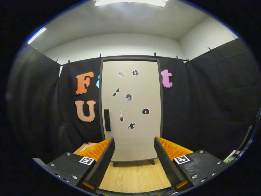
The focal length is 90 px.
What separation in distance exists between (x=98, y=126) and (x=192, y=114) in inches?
46.50

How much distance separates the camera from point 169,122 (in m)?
1.105

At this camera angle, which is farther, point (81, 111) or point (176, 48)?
point (176, 48)

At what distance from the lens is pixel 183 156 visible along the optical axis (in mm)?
62

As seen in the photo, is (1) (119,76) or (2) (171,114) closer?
(1) (119,76)

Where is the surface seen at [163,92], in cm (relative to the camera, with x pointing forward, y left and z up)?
(114.6, -44.1, 9.4)

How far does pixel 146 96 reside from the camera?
53.4 centimetres

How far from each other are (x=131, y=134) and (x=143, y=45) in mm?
1654

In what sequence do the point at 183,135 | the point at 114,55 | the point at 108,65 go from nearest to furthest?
the point at 108,65, the point at 183,135, the point at 114,55

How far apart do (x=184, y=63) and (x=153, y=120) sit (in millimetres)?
1083

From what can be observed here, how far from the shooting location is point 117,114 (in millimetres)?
512

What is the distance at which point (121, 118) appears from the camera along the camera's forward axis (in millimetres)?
509

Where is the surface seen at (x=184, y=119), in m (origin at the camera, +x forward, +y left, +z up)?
(1.008, -0.719, -0.332)

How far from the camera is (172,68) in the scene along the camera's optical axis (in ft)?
3.873

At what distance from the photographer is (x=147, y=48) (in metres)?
1.381

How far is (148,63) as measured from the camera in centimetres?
55.3

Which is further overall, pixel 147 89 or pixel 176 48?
pixel 176 48

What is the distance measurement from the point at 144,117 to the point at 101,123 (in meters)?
0.259

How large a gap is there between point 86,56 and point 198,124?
1.952 m

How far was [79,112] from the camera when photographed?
3.381 feet

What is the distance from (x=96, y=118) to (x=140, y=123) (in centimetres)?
72.4

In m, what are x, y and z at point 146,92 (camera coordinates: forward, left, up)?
(0.537, -0.100, 0.040)

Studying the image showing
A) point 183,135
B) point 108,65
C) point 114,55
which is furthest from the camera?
point 114,55
